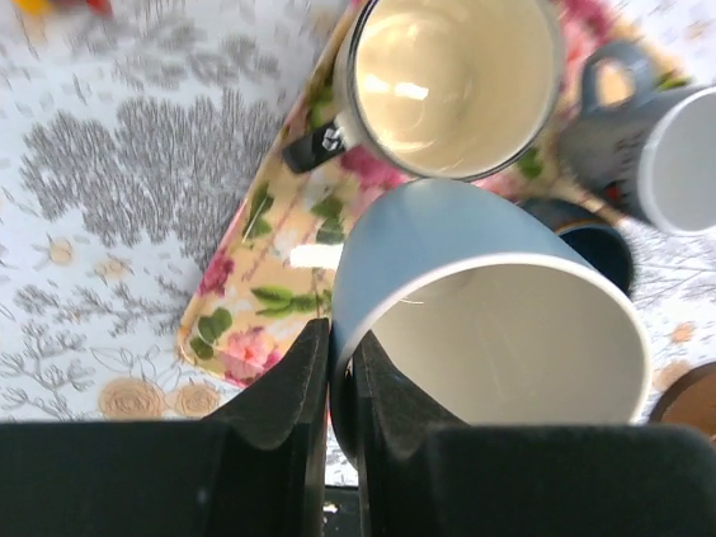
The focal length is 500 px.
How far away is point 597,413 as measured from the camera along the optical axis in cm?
14.4

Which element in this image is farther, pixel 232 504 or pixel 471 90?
pixel 471 90

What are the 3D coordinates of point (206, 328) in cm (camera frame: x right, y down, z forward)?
(-9.3, 3.7, 30.4)

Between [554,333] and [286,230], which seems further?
[286,230]

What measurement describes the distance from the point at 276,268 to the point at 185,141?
8.8 centimetres

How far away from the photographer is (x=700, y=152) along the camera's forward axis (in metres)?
0.243

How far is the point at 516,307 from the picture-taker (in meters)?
0.179

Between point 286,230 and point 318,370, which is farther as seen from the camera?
point 286,230

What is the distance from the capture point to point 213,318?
30.3 centimetres

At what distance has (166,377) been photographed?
1.026 ft

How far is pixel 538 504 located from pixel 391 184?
27.2 centimetres

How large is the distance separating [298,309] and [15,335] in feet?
0.551

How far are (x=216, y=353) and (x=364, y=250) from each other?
0.194 meters

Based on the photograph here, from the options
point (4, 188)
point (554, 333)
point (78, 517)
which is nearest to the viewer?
point (78, 517)

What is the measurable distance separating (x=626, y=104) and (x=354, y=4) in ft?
0.481

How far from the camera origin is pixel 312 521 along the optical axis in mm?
93

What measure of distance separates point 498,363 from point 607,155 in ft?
0.444

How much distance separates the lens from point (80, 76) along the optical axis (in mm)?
253

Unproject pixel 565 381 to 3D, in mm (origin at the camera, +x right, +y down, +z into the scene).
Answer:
(65, 35, 156)

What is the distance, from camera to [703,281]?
368mm

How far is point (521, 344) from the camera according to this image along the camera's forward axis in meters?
0.176

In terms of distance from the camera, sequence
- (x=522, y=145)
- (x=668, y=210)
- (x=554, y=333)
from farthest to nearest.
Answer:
1. (x=668, y=210)
2. (x=522, y=145)
3. (x=554, y=333)

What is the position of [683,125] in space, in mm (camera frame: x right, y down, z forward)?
(148, -65, 228)
